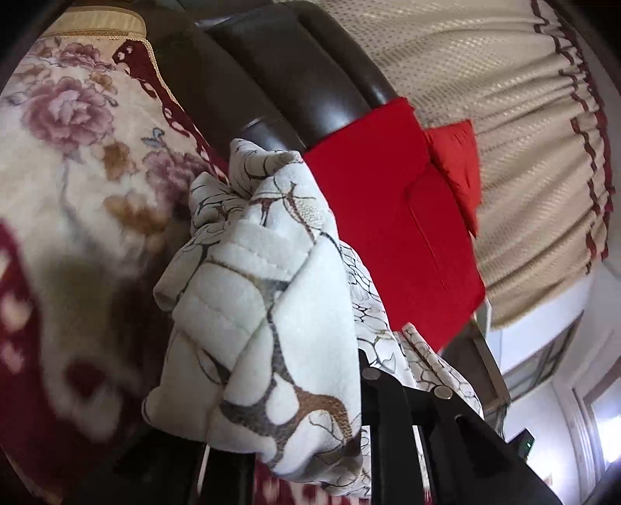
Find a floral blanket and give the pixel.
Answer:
(70, 187)

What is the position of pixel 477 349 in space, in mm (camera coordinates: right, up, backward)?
(910, -443, -999)

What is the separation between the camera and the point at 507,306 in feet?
3.689

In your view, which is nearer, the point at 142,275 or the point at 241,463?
the point at 241,463

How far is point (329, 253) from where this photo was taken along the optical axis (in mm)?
75

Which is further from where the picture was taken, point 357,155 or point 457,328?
point 457,328

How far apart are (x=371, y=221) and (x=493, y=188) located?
81.1 cm

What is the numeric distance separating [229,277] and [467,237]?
0.884m

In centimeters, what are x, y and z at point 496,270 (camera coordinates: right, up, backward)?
(103.5, -1.5, -102.1)

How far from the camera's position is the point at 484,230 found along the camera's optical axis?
3.079 ft

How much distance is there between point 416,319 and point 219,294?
0.736 meters

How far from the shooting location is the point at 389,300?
62.3 centimetres

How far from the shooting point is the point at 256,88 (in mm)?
422

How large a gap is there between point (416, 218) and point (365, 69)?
18.60 inches

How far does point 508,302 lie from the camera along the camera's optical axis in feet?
3.621

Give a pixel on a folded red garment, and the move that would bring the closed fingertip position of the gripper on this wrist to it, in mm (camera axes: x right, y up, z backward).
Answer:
(392, 233), offset (220, 123, -466)

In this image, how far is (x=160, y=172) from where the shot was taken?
0.210 meters

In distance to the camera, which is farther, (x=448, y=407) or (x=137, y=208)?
(x=137, y=208)

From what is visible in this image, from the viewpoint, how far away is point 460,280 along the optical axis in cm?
74.3
